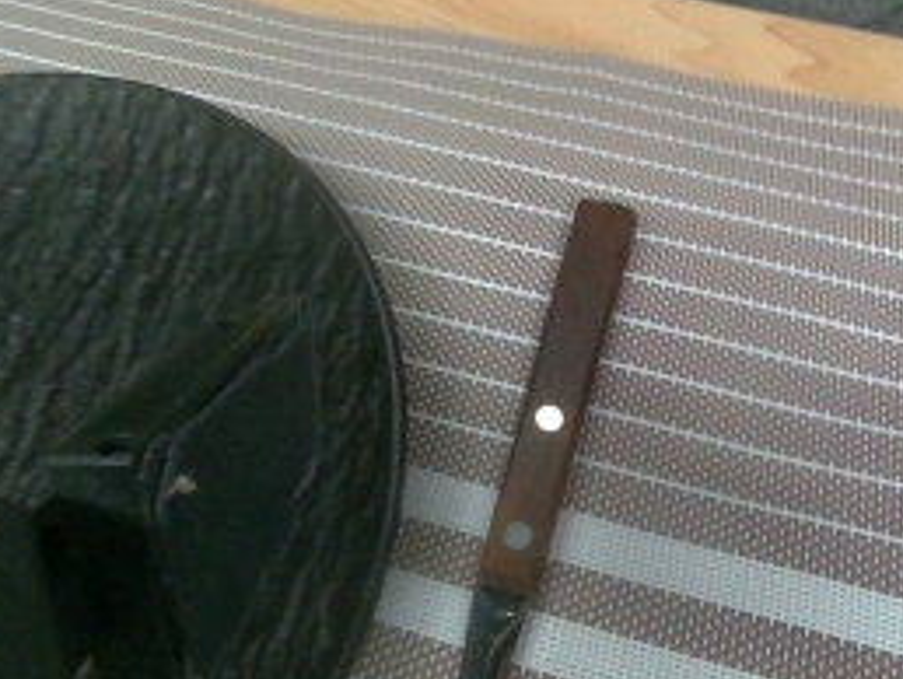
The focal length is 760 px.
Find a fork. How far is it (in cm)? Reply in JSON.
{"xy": [544, 474], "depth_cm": 16.7}
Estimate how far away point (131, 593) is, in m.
0.06
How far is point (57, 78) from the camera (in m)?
0.20
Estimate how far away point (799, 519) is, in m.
0.17
